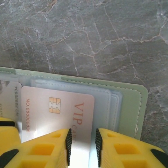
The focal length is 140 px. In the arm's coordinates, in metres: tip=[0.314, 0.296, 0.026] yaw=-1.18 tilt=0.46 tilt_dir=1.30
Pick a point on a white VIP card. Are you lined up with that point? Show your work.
White VIP card: at (58, 108)
Spot straight below the gripper: (85, 132)
Offset right in the picture ≈ -0.021 m
Offset up in the picture ≈ 0.015 m
Picture right, in the arm's axes = (cos(yaw), sin(yaw)) = (cos(-1.18), sin(-1.18)) = (0.381, -0.925)
Picture up, in the arm's axes = (-sin(yaw), cos(yaw)) = (0.925, 0.381)
Move = offset right × picture right + offset up × picture up = -0.021 × (0.381, -0.925) + 0.015 × (0.925, 0.381) = (0.006, 0.025) m
New position = tip + move = (0.314, 0.296) + (0.006, 0.025) = (0.320, 0.321) m
Length of the move = √(0.006² + 0.025²) = 0.026 m
Lined up (within 0.02 m)? 0.026 ≥ 0.02, so no
